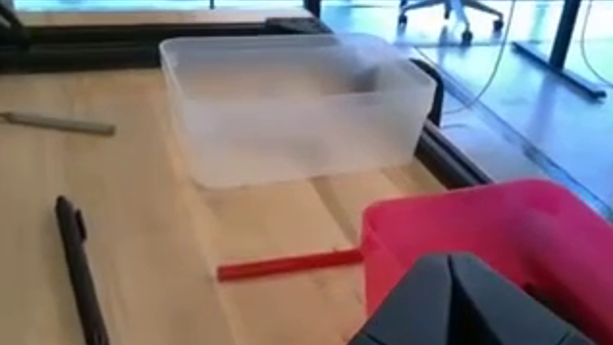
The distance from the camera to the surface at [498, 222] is 14 inches.
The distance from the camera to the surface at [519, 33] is 140 inches.
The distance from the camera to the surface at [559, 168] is 88 inches.
